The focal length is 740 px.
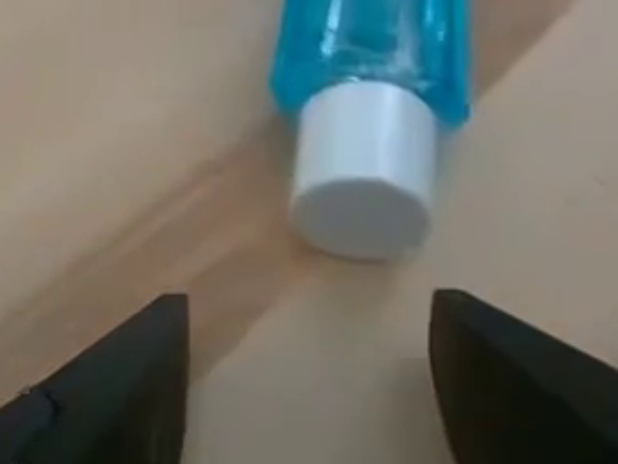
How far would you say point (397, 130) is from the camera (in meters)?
0.12

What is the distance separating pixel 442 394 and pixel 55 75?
93 millimetres

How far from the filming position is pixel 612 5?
6.67 inches

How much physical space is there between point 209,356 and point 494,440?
0.04m

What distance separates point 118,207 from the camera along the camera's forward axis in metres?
0.12

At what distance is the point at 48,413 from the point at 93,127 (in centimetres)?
7.7

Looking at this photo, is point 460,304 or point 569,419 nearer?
point 569,419

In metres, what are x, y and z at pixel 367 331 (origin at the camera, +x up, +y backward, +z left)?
(-0.016, -0.119, -0.009)

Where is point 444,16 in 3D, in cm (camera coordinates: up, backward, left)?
(3.8, -13.0, -2.4)

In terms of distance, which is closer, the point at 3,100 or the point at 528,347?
the point at 528,347

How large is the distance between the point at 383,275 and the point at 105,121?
5.9 cm

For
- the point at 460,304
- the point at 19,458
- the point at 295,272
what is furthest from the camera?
the point at 295,272

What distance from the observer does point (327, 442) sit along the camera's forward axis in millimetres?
108

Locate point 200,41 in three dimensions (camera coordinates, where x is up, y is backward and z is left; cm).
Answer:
(3.9, -14.8, 2.3)

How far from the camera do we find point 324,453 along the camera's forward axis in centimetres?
10.7

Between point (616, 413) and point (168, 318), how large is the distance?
0.05m

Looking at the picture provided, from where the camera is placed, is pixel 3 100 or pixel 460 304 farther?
pixel 3 100

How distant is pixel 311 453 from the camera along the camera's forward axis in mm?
107

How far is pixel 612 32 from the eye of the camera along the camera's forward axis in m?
0.16

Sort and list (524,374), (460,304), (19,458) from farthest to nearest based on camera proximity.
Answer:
(460,304) → (524,374) → (19,458)

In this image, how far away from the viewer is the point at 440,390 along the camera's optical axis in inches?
4.12

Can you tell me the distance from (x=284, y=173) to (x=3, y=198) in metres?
0.05

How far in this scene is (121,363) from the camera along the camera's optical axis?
79 mm
